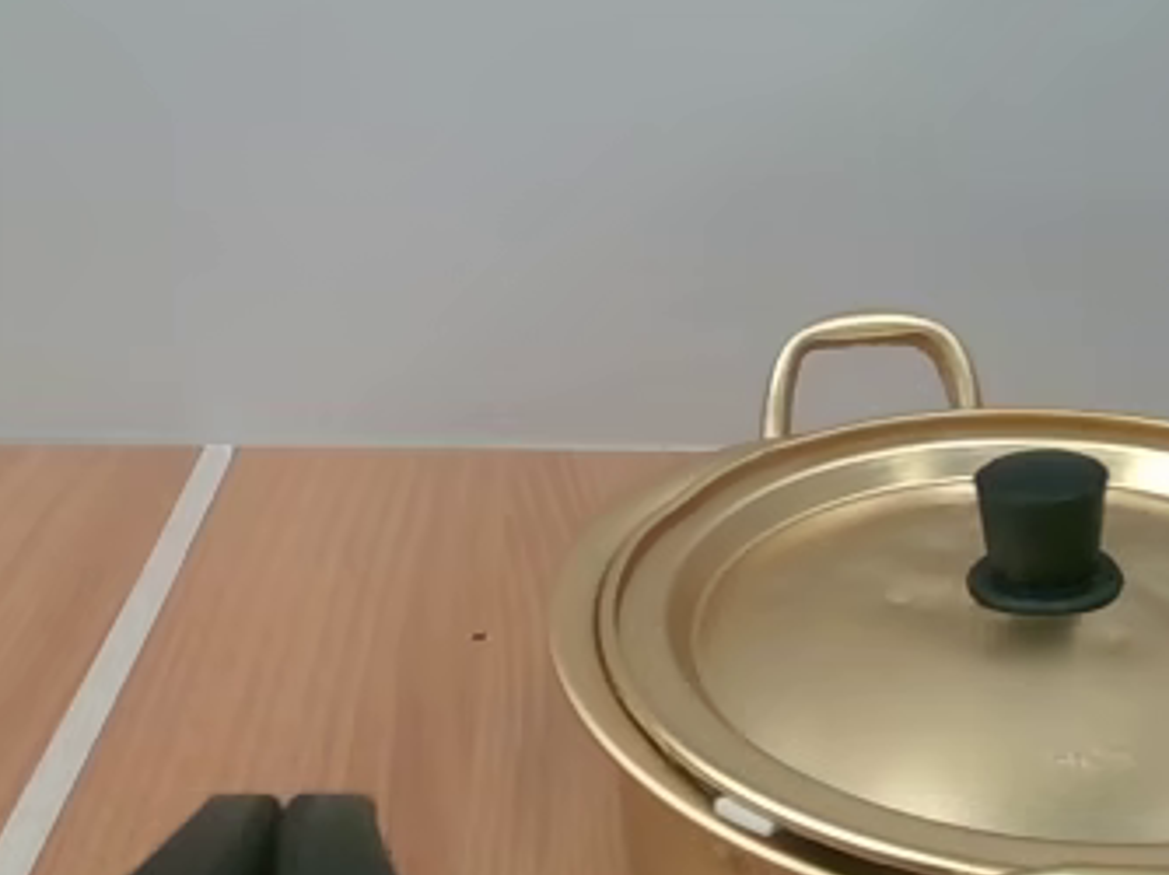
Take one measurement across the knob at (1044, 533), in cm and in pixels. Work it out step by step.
Real size ≈ 3.2 cm
Edge pixels: (1044, 449), (1044, 614)
Size in the image = 614 - 449 = 165 px
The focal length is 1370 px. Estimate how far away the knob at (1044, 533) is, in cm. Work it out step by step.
Depth = focal length * real size / size in the image = 1370 * 3.2 / 165 = 26.6 cm
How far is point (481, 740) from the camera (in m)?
0.353
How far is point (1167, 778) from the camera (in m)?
0.217
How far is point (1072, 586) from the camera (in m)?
0.253
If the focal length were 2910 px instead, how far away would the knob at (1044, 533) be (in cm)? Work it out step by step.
Depth = focal length * real size / size in the image = 2910 * 3.2 / 165 = 56.4 cm
